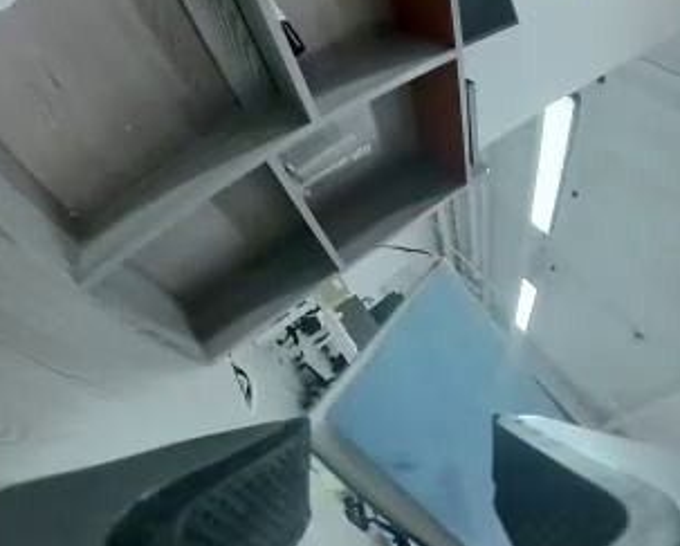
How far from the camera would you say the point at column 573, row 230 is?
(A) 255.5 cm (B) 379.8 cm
A
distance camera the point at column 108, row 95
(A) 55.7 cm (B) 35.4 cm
B
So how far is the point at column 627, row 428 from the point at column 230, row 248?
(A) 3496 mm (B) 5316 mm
B
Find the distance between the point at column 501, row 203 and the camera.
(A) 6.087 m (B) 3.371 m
B
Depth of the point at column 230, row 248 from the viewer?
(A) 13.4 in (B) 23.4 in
B
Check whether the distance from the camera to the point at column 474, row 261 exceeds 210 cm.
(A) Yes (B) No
A
